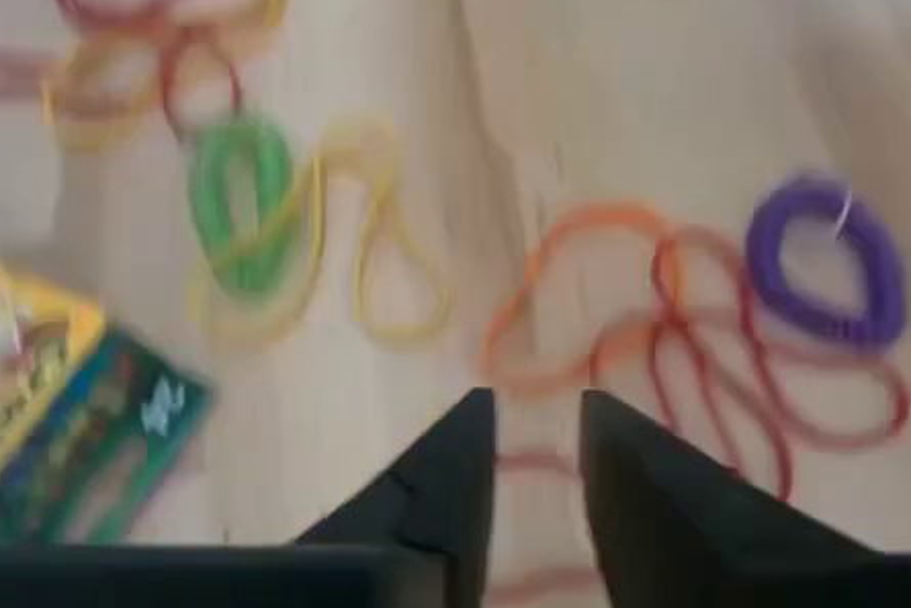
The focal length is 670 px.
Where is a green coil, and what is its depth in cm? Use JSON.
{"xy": [242, 136], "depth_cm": 21.5}
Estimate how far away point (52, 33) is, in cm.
23.4
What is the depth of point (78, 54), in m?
0.231
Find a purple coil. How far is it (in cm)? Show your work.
Location: (811, 197)
Opposite edges: (763, 203), (897, 337)
Size in the image = sqrt((897 - 763)^2 + (337 - 203)^2) = 190 px
Real size ≈ 5.6 cm
Depth = focal length * real size / size in the image = 670 * 5.6 / 190 = 19.7 cm
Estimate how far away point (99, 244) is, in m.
0.199
